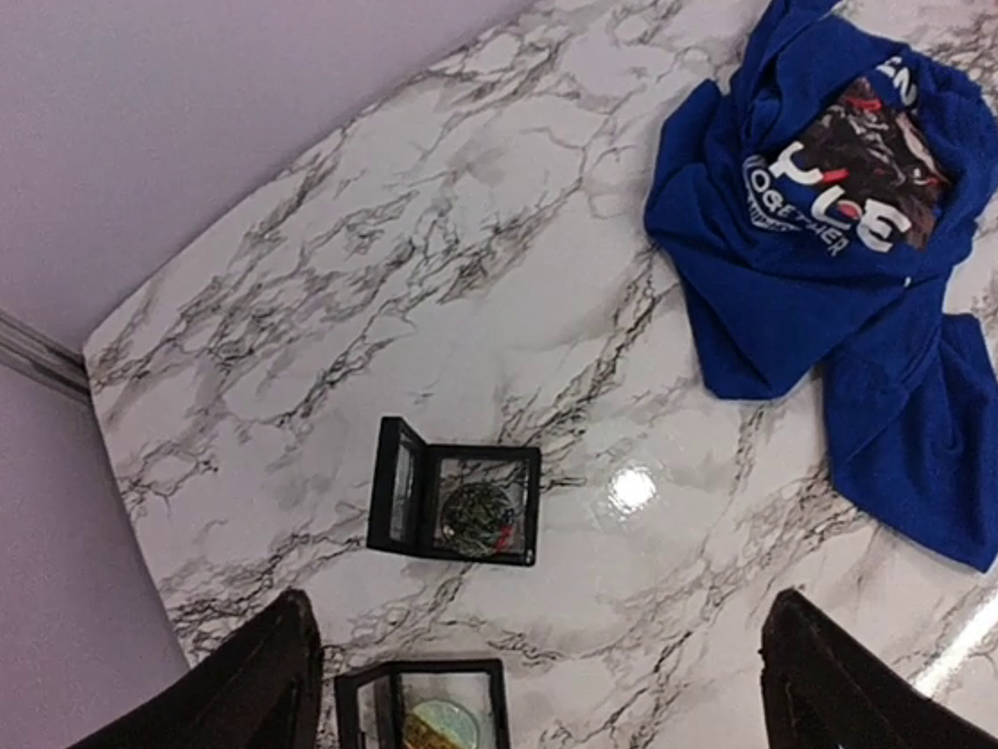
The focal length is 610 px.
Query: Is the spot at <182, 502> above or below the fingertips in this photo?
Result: In the photo, the spot at <182, 502> is above the fingertips.
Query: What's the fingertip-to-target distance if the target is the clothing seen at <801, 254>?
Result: 12.4 inches from the fingertips.
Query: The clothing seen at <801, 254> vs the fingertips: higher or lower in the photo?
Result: In the photo, the clothing seen at <801, 254> appears higher than the fingertips.
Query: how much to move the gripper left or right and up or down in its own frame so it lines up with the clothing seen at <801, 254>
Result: Move the gripper 6.2 inches to the right and 1.0 inches down.
